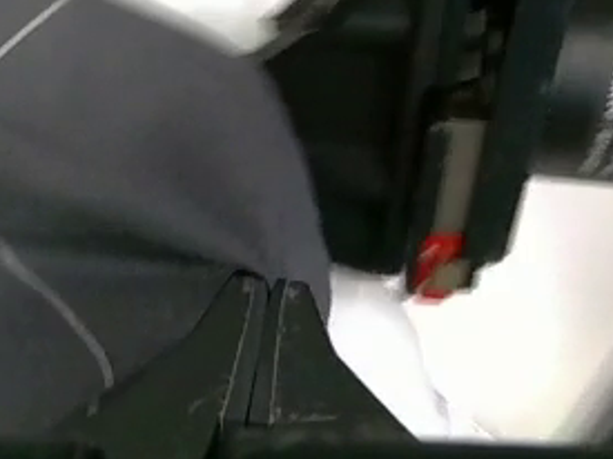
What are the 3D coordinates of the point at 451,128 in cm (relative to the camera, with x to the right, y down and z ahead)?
(3.0, -2.1, 18.4)

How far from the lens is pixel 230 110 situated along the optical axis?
21.4cm

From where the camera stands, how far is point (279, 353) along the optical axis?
0.106 meters

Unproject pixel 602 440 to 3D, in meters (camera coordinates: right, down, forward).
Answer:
(0.212, 0.151, 0.633)

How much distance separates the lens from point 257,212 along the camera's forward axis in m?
0.218

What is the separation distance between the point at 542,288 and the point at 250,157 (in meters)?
0.470

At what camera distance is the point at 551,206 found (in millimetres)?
660

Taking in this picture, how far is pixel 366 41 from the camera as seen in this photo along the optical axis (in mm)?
187

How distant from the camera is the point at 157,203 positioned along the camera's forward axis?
0.240m

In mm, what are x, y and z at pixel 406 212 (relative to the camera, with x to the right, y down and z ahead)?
(23, -4, 205)

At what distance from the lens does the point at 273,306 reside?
126 mm

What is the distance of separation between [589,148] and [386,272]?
0.185 feet

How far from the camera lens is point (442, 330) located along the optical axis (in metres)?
0.600

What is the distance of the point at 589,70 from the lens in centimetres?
18.4
